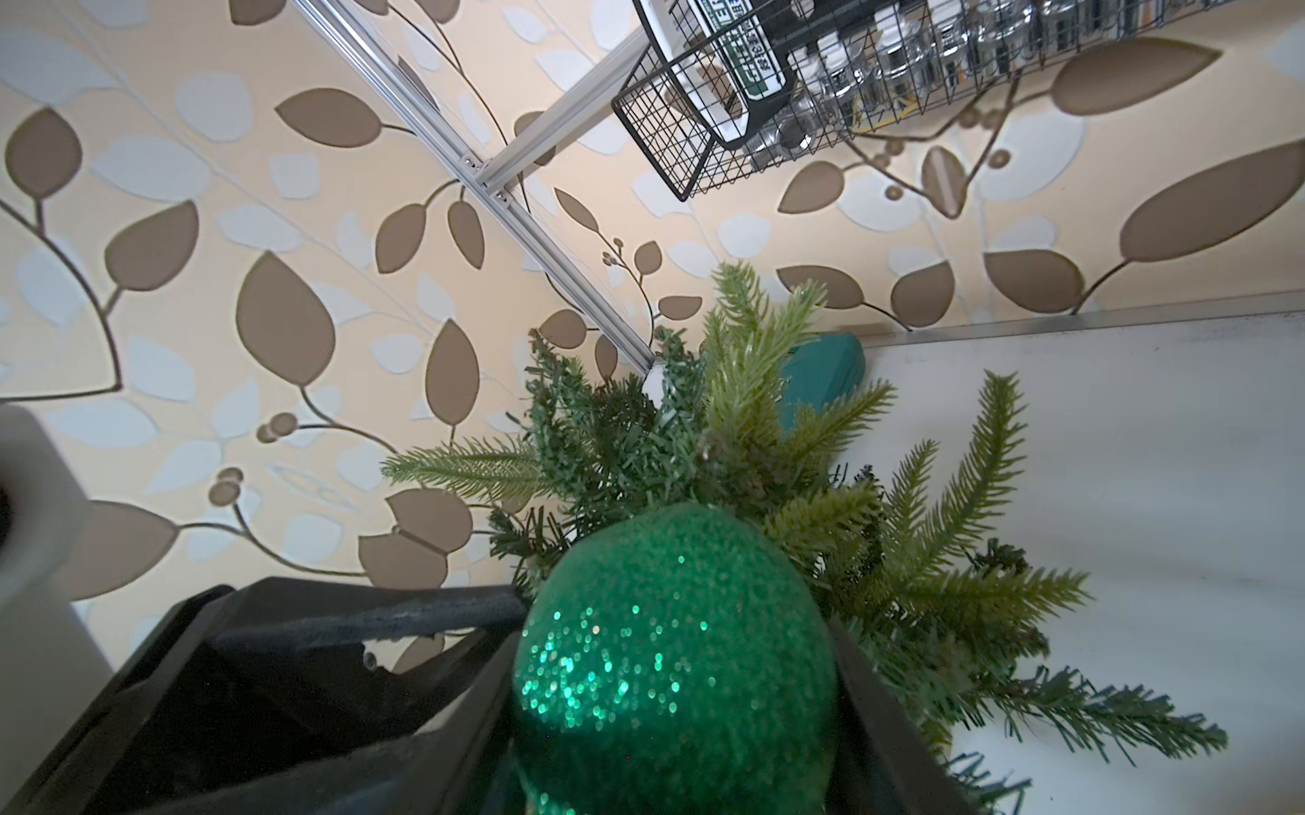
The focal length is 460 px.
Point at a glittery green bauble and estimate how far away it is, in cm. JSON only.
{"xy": [677, 680], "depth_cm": 6.6}
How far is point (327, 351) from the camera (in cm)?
59.8
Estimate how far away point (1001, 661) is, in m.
0.17
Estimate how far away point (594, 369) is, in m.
0.88
